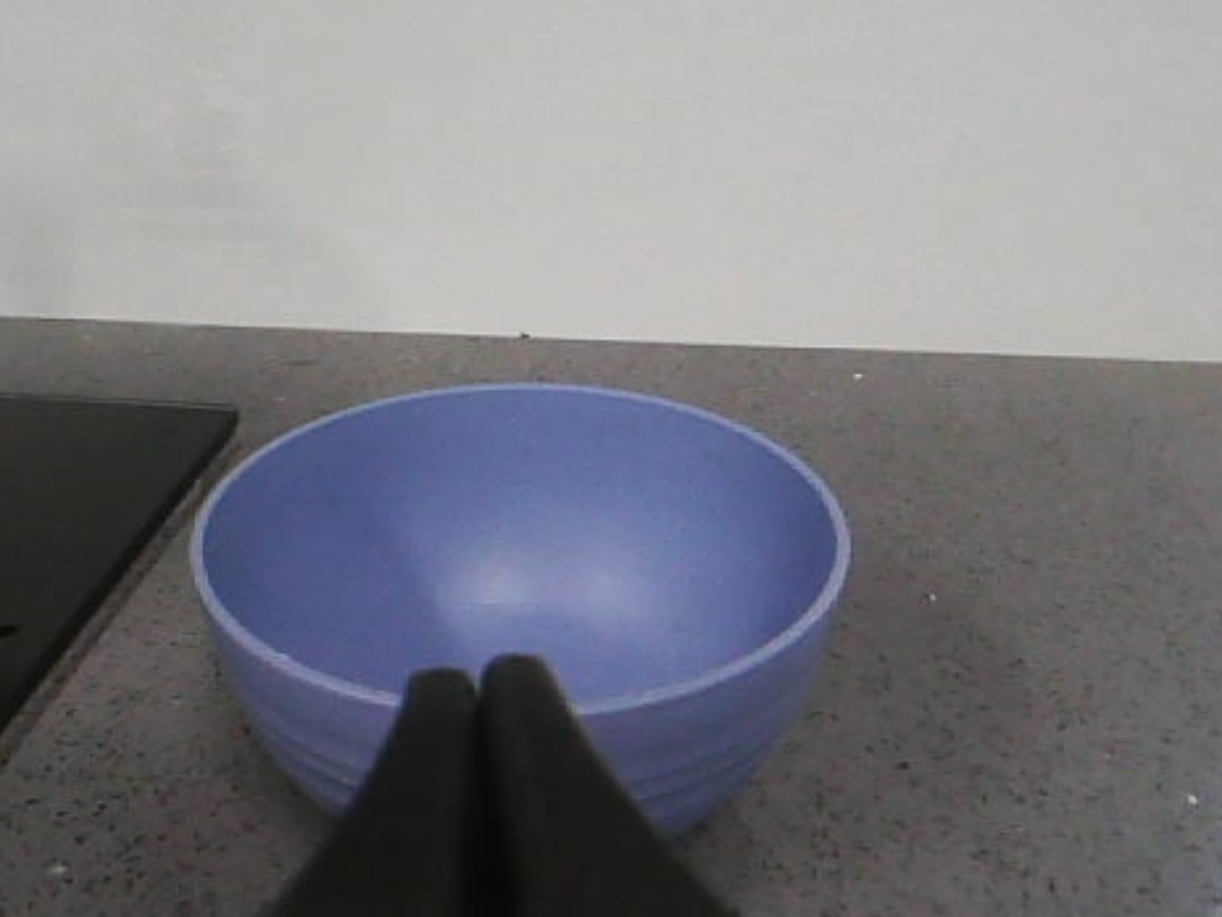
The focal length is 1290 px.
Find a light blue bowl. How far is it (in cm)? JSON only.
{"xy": [636, 541], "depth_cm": 35.0}
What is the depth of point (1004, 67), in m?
0.53
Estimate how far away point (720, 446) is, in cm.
33.5
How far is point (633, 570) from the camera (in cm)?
35.0
